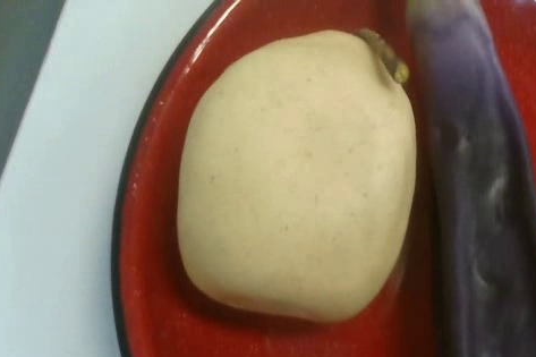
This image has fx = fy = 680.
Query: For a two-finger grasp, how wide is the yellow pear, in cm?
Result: 6.4 centimetres
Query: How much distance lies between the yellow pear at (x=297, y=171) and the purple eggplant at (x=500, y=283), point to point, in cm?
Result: 6.7 centimetres
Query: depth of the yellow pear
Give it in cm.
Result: 17.4 centimetres
